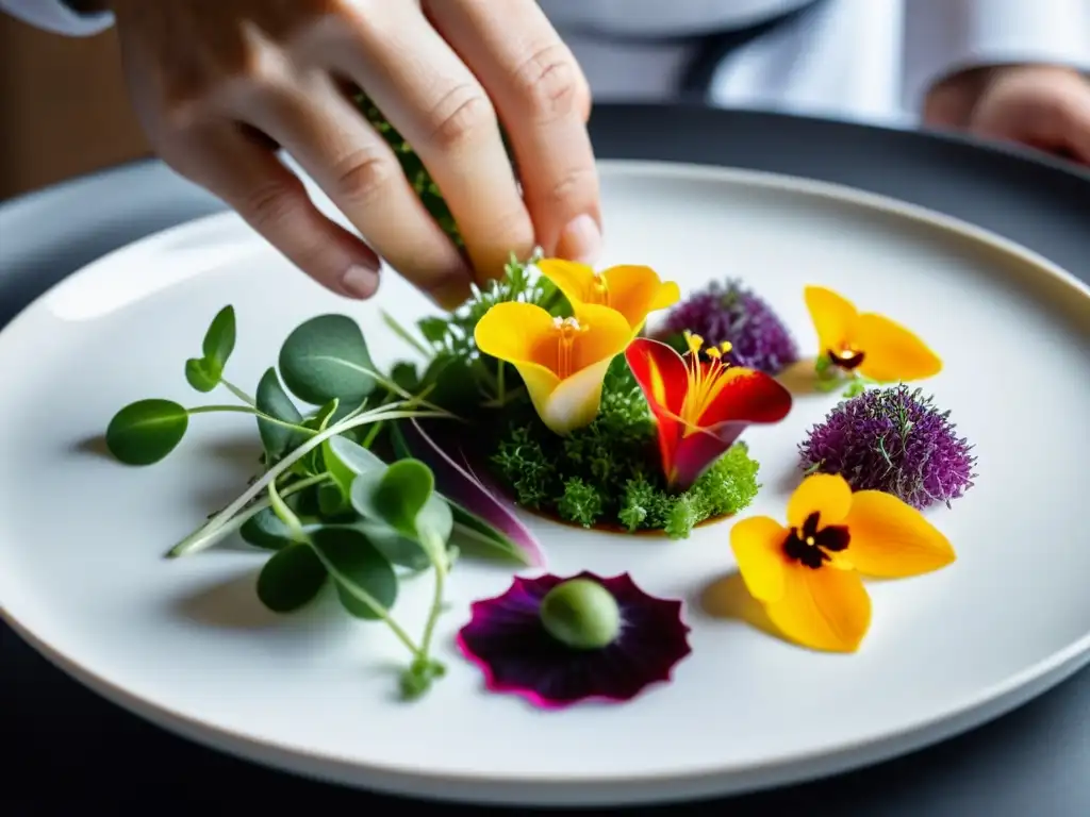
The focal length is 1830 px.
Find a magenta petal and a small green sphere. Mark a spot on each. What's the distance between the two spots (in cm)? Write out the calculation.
Magenta petal: pixel (566, 667), depth: about 42.4 cm
Small green sphere: pixel (581, 615), depth: about 42.7 cm
Offset in the image plane: about 1.2 cm
Depth offset = 42.7 - 42.4 = 0.3 cm
Straight-line distance = sqrt(offset in the image plane^2 + depth offset^2) = sqrt(1.2^2 + 0.3^2) = 1.2 cm
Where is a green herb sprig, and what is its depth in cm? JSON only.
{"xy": [318, 480], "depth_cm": 47.7}
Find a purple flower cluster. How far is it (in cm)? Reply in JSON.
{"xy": [893, 448], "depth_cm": 48.8}
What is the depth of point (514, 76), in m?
0.532
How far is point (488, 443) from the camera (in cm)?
51.2
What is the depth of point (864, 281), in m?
0.613
